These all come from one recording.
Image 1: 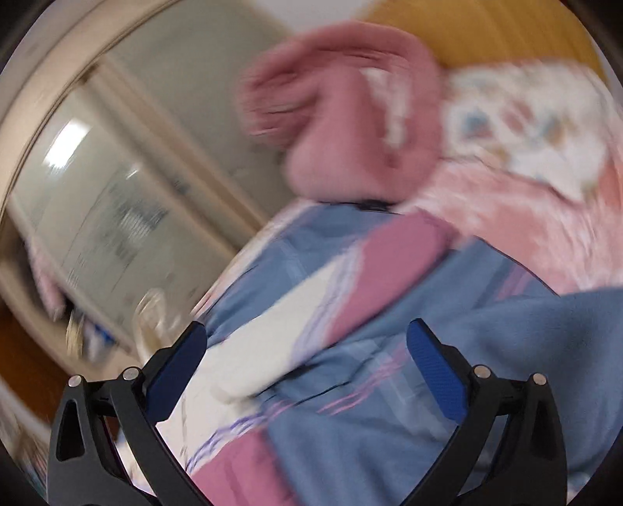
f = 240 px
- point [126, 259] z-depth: 935mm.
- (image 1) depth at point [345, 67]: 511mm.
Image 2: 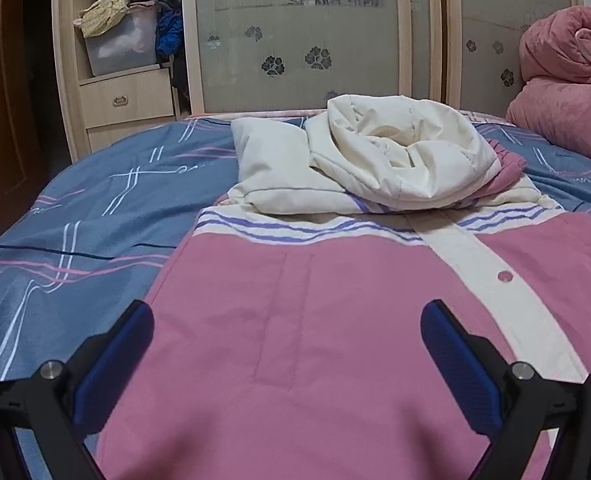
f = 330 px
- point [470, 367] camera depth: 79mm.
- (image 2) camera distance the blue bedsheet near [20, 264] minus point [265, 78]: -784mm.
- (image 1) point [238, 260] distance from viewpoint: 1015mm.
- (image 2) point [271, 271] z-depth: 264mm.
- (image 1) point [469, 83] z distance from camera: 411mm.
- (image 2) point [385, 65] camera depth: 1046mm.
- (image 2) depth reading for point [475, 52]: 1003mm.
